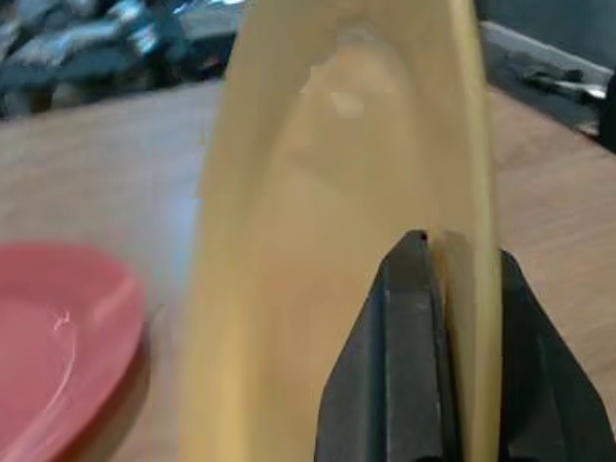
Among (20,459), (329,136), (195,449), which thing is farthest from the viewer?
(20,459)

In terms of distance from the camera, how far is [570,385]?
0.073 meters

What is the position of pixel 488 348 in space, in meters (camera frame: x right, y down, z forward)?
(0.019, 0.012, 0.069)

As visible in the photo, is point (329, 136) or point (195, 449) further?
point (195, 449)

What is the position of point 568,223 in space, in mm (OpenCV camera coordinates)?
(148, -4, 369)

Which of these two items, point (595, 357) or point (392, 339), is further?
point (595, 357)

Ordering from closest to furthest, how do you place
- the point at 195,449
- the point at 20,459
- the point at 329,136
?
1. the point at 329,136
2. the point at 195,449
3. the point at 20,459

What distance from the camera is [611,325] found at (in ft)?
0.947

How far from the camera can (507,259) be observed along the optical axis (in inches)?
3.48

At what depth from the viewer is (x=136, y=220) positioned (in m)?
0.449

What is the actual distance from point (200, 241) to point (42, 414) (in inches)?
4.46

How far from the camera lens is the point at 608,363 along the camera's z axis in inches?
10.61

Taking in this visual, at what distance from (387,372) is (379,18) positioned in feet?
0.275

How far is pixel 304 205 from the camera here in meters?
0.176

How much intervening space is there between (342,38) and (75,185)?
1.318 ft

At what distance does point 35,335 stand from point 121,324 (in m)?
0.048

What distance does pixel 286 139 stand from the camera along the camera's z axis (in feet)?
0.625

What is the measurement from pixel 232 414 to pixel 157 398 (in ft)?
0.312

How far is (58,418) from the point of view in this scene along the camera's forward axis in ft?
0.898

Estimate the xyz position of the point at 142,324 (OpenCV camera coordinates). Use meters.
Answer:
(-0.080, 0.044, 0.339)

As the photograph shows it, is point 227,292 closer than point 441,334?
No

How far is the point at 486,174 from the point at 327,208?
0.305ft

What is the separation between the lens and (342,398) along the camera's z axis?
0.074 meters
